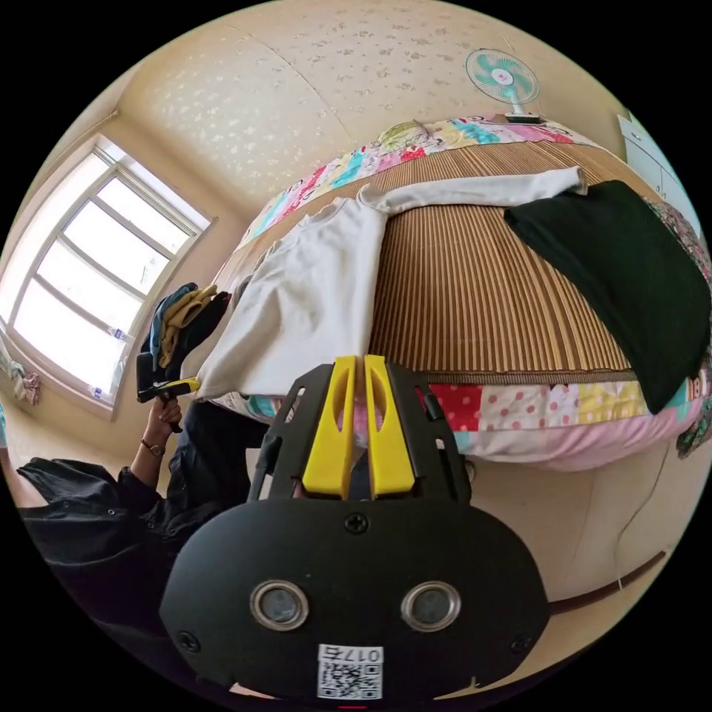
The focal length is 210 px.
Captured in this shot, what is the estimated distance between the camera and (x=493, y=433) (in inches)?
8.15

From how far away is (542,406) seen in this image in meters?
0.178

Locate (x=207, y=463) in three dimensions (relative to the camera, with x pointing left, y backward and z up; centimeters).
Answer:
(48.1, -52.2, -31.9)

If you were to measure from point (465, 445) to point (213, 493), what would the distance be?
0.694m

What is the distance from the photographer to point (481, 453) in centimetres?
22.0

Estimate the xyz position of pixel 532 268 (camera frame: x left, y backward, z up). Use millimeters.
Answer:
(-266, -230, 145)

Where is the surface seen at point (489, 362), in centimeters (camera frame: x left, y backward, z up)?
(-15.9, -22.2, 0.2)

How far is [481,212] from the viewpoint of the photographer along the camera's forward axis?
1.029 ft

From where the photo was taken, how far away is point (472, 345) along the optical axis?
240 mm

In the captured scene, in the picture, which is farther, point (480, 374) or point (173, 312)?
point (173, 312)

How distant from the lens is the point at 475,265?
0.282 m

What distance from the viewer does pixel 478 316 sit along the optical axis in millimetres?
250

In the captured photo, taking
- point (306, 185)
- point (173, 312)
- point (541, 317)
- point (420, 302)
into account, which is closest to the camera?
point (541, 317)

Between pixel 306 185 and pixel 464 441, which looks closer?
pixel 464 441

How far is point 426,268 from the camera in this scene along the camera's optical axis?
0.325 meters

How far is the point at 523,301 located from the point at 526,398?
0.135 metres

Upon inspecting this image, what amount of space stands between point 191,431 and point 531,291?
960 mm

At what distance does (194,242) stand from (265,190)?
2.801 feet

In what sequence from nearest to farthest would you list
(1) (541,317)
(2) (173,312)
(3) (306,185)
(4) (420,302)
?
(1) (541,317) < (4) (420,302) < (2) (173,312) < (3) (306,185)

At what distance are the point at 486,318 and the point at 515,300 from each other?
52mm

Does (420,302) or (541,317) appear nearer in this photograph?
(541,317)

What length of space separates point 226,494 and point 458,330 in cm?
75.7

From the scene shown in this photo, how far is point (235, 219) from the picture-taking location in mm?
1687
